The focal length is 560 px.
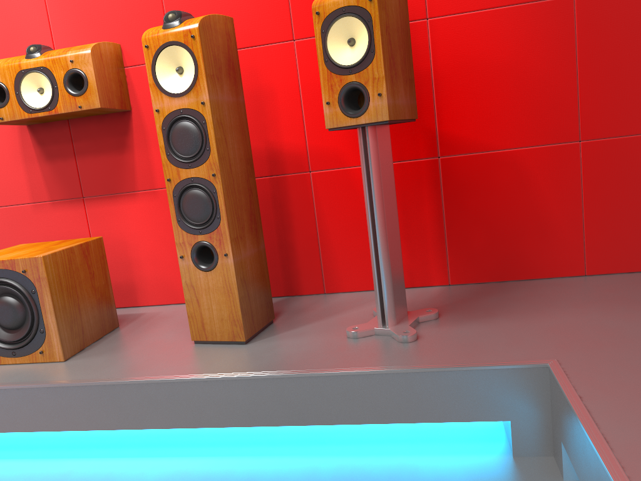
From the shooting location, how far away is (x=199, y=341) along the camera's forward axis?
185 centimetres

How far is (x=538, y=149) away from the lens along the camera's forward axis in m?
2.03

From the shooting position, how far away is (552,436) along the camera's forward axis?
1408 millimetres

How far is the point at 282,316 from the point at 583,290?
3.49 ft

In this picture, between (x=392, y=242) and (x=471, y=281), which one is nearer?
(x=392, y=242)

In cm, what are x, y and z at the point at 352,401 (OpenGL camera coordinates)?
(8, -43, -149)

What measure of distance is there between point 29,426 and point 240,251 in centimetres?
83

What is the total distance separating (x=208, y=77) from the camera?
165 centimetres

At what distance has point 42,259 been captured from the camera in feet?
5.82

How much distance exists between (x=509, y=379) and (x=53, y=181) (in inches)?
78.8

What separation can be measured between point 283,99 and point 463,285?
3.30 feet

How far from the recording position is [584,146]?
6.56 feet

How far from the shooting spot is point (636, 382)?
4.03 ft

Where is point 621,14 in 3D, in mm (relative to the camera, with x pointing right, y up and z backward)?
(1030, 775, -1901)

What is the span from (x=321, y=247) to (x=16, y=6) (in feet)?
5.22

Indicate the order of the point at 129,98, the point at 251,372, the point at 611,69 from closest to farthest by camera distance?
the point at 251,372
the point at 611,69
the point at 129,98

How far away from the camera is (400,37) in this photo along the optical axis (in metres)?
1.62

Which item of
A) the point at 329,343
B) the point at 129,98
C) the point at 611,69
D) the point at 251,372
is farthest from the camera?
the point at 129,98

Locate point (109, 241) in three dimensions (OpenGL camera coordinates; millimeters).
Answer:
(-910, -4, -2399)

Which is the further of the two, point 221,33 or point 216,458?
point 221,33

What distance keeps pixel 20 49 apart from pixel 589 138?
7.47 ft

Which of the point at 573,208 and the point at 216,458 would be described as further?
the point at 573,208

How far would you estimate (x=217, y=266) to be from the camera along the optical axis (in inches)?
69.2
